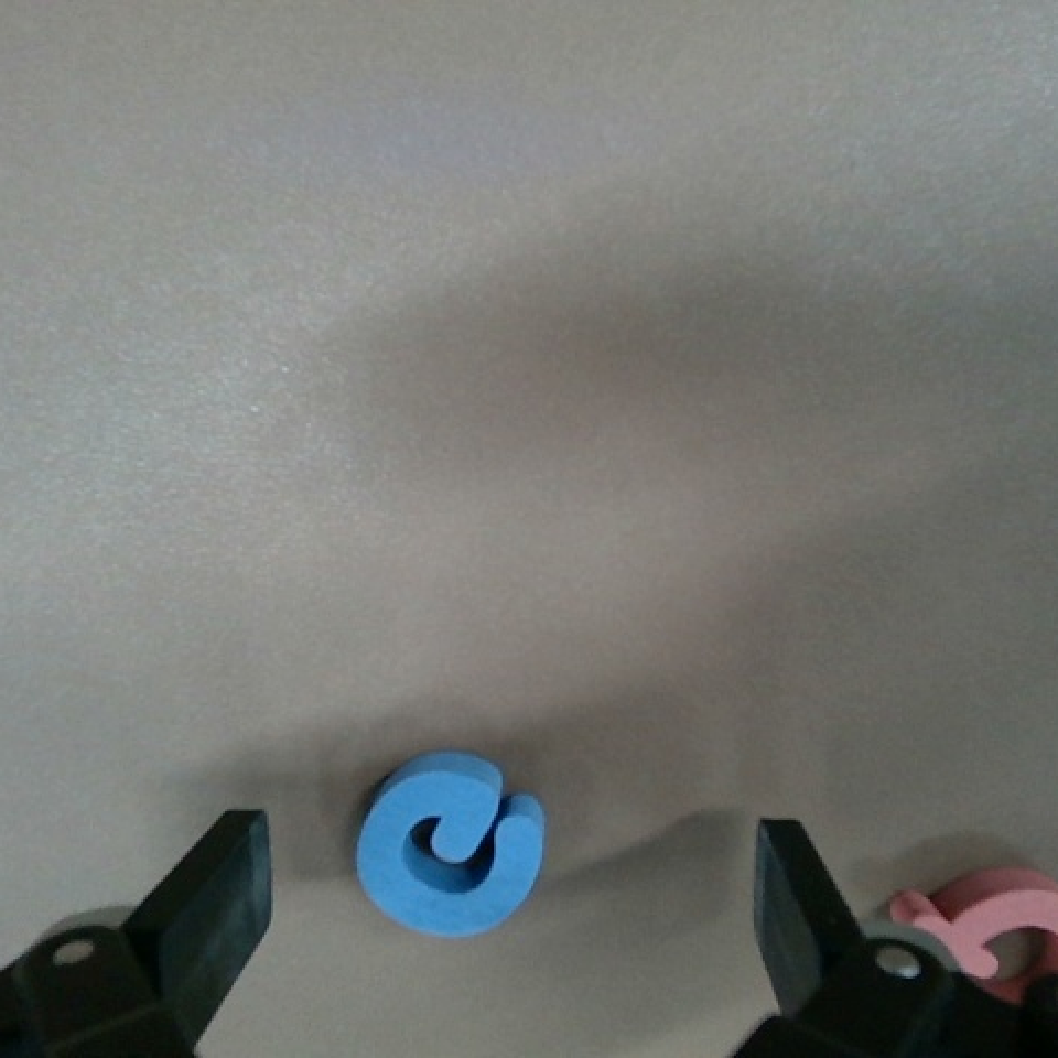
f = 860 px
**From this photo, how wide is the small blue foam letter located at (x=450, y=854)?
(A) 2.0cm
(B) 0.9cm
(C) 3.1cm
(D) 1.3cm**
(C) 3.1cm

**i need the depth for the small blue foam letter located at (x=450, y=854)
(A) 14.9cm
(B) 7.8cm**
(A) 14.9cm

